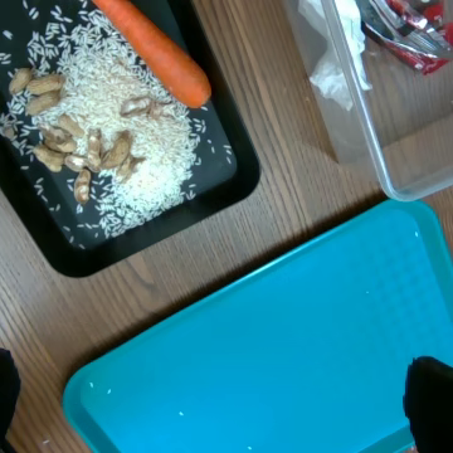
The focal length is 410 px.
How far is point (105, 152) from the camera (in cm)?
33.2
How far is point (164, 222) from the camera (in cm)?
36.0
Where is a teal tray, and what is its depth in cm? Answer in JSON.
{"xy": [268, 371], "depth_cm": 43.2}
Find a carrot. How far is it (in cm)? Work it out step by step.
Position in the image: (176, 69)
Edges: (143, 58), (166, 35)
Size in the image = √((166 - 143)² + (58 - 35)²) = 33 px
Actual size ≈ 2.4 cm
Distance = focal length · actual size / size in the image = 410 · 2.4 / 33 = 29.8 cm
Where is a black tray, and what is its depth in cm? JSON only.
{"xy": [81, 252], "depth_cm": 36.0}
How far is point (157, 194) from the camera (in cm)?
35.7
